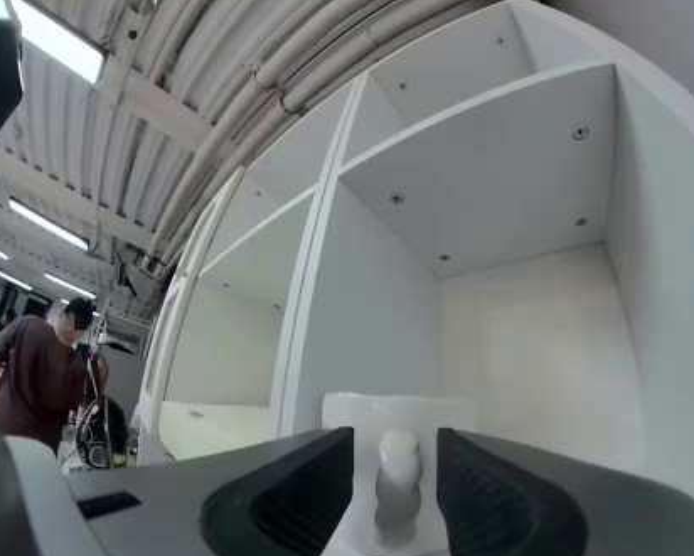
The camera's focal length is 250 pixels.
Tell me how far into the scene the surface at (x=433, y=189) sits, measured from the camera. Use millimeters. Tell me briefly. Estimated at 247 millimetres.
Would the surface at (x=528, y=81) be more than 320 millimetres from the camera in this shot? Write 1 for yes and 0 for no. 0
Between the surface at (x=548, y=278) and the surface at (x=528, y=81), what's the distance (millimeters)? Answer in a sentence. That's roughly 244 millimetres.
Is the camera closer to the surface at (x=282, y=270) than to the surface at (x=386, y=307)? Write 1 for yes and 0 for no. 0
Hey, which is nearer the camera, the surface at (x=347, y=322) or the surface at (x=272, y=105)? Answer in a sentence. The nearer one is the surface at (x=347, y=322).
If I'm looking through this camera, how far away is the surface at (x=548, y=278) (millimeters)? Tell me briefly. Depth: 273 millimetres.
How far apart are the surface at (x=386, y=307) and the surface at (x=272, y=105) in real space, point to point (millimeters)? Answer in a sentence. That's roughly 1410 millimetres.
